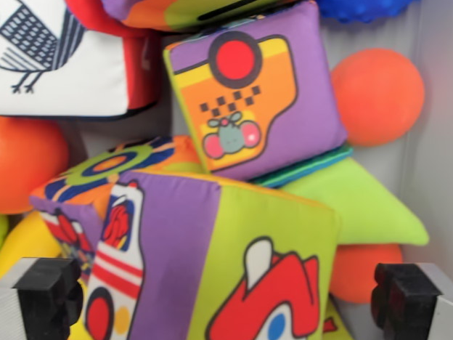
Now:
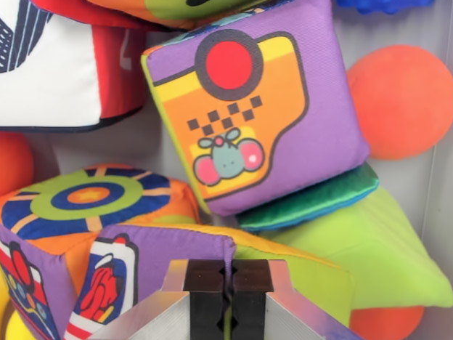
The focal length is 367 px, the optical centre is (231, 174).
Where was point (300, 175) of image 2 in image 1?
[291, 151]
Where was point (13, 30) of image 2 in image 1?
[58, 37]
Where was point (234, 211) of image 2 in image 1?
hidden
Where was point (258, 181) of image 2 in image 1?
[255, 157]
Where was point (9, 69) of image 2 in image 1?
[54, 68]
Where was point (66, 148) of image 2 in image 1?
[91, 139]
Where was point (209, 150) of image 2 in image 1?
[216, 129]
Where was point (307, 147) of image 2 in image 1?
[296, 128]
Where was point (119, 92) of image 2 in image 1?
[141, 87]
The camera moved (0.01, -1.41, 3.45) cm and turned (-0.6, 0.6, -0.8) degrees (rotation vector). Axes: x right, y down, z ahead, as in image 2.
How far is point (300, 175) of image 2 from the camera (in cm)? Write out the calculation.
Same point in image 1: (291, 151)
Lens distortion: small
Corrected for the turn = (291, 151) rotated by (0.6, -0.6, 0.8) degrees = (287, 148)
Parallax in y = 148 - 175 = -27 px
Pixels from centre = 148 - 174 = -26 px
Depth = (focal length · move down - pixels from centre · move ahead) / parallax = (367 · (-1.41) - (-26) · 3.45) / (-27) = (-517.47 - (-89.7)) / (-27) = -427.77 / (-27) = 15.8 cm
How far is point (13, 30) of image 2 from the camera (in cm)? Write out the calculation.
Same point in image 1: (58, 37)
Lens distortion: small
Corrected for the turn = (58, 37) rotated by (0.6, -0.6, 0.8) degrees = (55, 29)
Parallax in x = 55 - 13 = 42 px
Pixels from centre = 55 - 231 = -176 px
Depth = (focal length · move right - pixels from centre · move ahead) / parallax = (367 · 0.01 - (-176) · 3.45) / 42 = (3.67 - (-607.2)) / 42 = 610.87 / 42 = 14.5 cm
